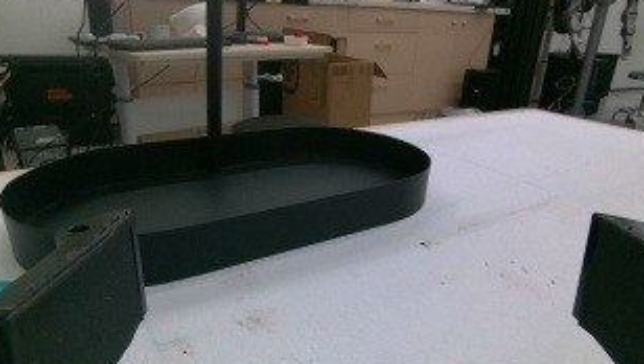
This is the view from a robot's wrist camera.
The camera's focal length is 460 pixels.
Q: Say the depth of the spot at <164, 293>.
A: 22.5 cm.
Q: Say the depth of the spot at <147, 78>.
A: 210.4 cm.
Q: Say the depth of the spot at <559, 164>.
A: 46.1 cm.
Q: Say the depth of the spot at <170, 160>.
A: 36.5 cm.
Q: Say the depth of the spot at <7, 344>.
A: 5.1 cm.
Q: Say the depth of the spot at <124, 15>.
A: 236.4 cm.
